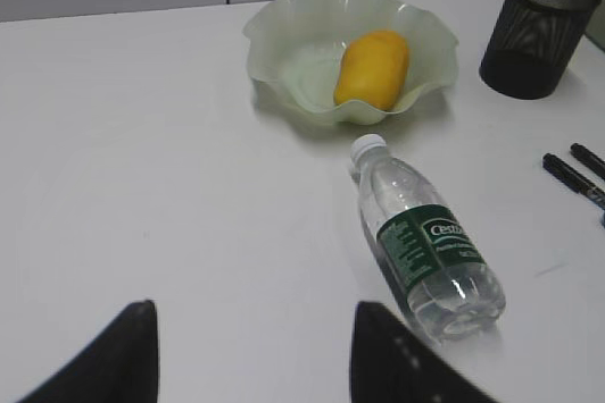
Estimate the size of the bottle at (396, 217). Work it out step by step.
Real size ≈ 17.5 cm
Edge pixels: (351, 151), (474, 332)
Apparent size = sqrt((474 - 351)^2 + (332 - 151)^2) = 219 px
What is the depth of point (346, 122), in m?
0.545
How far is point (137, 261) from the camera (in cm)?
43.1
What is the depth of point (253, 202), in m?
0.474
